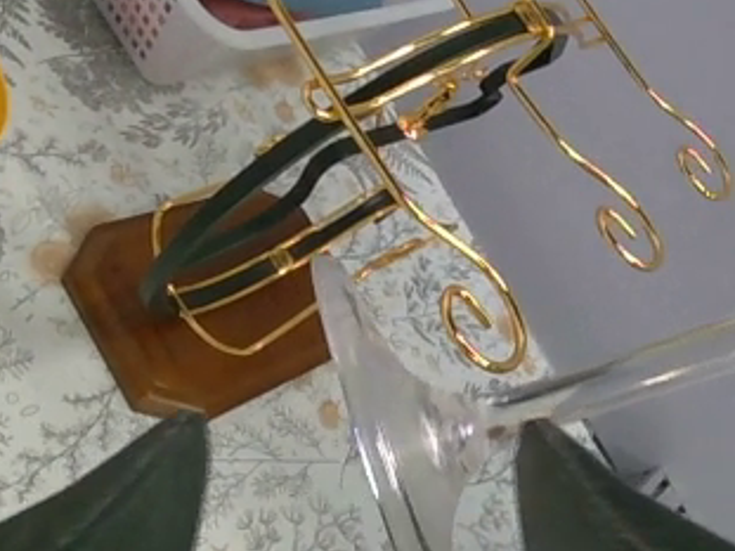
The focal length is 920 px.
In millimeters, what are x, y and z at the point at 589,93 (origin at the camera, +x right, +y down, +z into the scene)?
(201, -164, 839)

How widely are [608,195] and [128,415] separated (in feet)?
1.66

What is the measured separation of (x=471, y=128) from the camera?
2.994ft

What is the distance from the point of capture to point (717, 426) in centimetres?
84.1

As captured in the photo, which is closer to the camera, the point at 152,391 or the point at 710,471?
the point at 152,391

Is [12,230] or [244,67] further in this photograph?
[244,67]

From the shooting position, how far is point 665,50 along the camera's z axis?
2.602ft

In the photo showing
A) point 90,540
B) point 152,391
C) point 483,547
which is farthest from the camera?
point 483,547

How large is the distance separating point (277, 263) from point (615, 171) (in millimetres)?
374

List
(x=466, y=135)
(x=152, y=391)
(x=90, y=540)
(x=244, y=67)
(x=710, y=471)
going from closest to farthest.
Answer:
(x=90, y=540), (x=152, y=391), (x=244, y=67), (x=710, y=471), (x=466, y=135)

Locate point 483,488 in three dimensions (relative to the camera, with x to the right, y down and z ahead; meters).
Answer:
(0.089, 0.164, 0.701)

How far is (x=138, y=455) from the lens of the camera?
120 millimetres

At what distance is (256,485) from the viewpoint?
56.4 centimetres

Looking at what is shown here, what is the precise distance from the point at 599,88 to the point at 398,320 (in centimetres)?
29.3

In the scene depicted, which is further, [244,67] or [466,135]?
[466,135]

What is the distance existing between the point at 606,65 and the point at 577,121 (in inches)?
2.23

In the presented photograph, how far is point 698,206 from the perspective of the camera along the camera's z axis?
806 mm

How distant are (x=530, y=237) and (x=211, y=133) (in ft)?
1.16

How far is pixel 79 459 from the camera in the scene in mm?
496

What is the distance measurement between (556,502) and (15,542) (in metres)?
0.06

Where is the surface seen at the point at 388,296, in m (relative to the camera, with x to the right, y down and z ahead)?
(0.017, 0.018, 0.736)

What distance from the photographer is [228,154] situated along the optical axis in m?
0.69

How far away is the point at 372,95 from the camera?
0.38 metres
